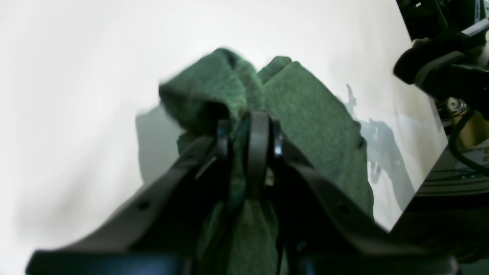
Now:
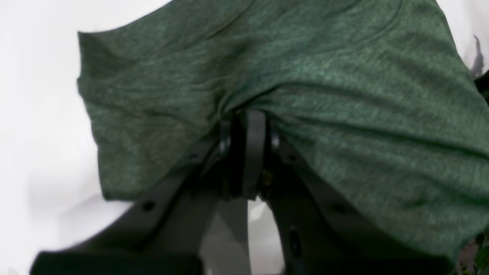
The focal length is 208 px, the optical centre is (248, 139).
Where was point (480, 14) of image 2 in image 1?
[348, 100]
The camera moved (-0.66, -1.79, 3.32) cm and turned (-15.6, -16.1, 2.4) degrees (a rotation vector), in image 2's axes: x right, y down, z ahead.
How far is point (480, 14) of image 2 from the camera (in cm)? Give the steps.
In image 1: (348, 100)
Lens distortion: too large to triangulate
Depth by eye ~ 20.2 cm
